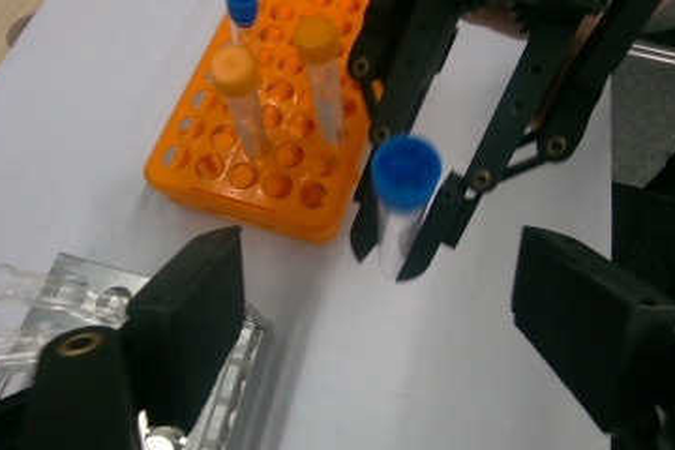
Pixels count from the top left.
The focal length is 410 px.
Carrying the orange rack at pixel 280,192 to the blue cap at pixel 405,164 means a horizontal move to the right in the frame.
the blue cap at pixel 405,164 is the destination; in depth from the camera, the orange rack at pixel 280,192 goes closer
Along the camera's depth axis, the blue cap at pixel 405,164 relative to the tube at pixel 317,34 is closer.
The answer for where the orange rack at pixel 280,192 is vertically in the image relative to the tube is down.
